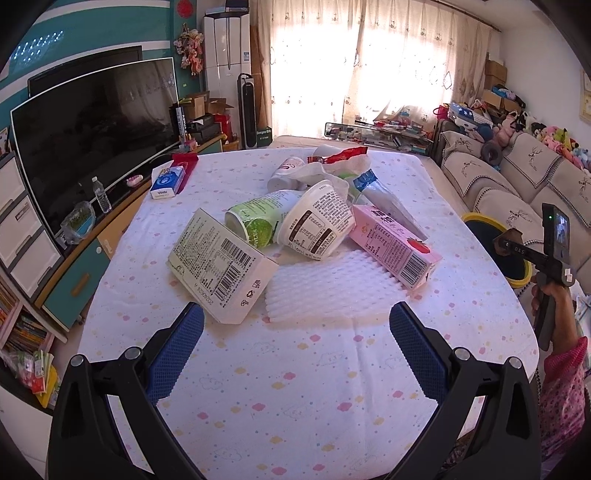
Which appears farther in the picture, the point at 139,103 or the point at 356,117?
the point at 356,117

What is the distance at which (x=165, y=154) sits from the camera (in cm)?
155.0

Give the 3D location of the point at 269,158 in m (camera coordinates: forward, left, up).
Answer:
(0.465, 0.052, 0.182)

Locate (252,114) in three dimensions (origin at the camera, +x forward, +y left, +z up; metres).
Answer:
(2.163, 0.445, 1.403)

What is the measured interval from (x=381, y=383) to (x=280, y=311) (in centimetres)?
11.4

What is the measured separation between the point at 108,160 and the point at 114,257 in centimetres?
143.0

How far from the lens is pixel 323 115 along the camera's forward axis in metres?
2.513

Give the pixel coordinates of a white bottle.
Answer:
(284, 171)

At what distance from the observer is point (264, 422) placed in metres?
0.139

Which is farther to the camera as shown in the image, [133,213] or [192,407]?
[133,213]

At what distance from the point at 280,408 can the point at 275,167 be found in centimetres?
42.5

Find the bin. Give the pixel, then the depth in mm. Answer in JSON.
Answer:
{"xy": [480, 218], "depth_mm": 434}

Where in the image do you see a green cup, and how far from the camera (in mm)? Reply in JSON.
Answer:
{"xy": [262, 218], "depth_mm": 246}

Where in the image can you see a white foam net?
(332, 288)

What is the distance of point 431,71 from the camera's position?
1.728 meters

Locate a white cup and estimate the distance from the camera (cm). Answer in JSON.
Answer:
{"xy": [317, 225], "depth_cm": 22.3}

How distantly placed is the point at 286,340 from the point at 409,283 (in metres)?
0.137

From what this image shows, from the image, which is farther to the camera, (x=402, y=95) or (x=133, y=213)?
(x=402, y=95)

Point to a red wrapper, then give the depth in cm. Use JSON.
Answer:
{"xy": [343, 155], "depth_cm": 34.1}

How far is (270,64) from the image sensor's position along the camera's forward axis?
2145 mm

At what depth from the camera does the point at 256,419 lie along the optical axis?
141 millimetres

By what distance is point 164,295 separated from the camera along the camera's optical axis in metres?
0.227

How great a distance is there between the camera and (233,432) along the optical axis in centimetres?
13.0
